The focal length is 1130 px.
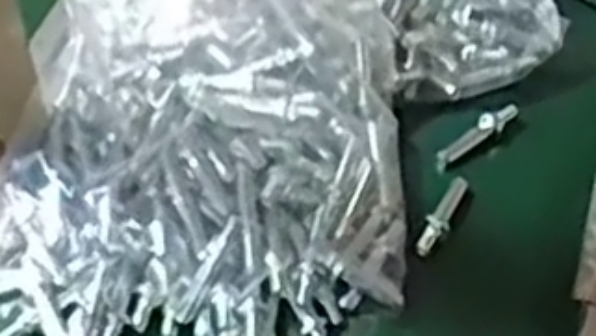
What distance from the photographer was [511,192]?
0.561 metres

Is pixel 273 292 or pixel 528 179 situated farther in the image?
pixel 528 179

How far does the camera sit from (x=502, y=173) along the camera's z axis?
56.8 centimetres

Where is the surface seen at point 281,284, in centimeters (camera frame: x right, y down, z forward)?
(-0.7, 5.2, 50.5)

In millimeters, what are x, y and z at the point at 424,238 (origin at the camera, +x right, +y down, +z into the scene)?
(59, 33, 527)

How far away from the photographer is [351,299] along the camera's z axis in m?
0.513

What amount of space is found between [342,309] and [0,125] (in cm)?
16.9

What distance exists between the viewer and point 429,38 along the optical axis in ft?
1.923

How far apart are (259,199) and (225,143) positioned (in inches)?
1.40

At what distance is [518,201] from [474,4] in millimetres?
107

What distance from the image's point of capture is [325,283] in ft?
1.654

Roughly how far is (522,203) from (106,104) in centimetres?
20.6

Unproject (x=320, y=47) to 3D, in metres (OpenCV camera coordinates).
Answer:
(0.011, -0.060, 0.562)

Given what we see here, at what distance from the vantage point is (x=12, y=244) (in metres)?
0.512

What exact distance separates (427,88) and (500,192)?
0.221 ft

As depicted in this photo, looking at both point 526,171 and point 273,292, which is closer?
point 273,292

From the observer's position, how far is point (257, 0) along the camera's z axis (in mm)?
563

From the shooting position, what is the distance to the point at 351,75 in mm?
557

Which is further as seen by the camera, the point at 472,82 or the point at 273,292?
the point at 472,82

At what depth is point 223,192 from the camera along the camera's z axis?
0.516m
